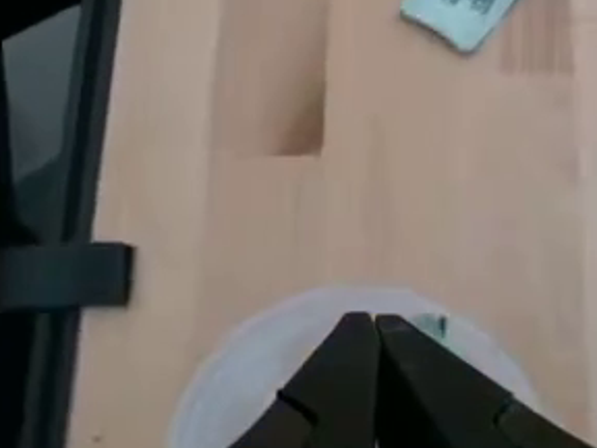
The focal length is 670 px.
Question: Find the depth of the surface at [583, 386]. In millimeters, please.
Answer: 222 mm.

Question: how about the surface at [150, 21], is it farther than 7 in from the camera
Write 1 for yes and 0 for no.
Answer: 1

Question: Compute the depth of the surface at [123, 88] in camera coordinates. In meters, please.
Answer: 0.281 m.

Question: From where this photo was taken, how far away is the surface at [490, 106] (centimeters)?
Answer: 25.0 cm.

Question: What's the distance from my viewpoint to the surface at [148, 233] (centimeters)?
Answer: 26.4 cm.

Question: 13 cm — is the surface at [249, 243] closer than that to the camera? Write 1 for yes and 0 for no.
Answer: 0

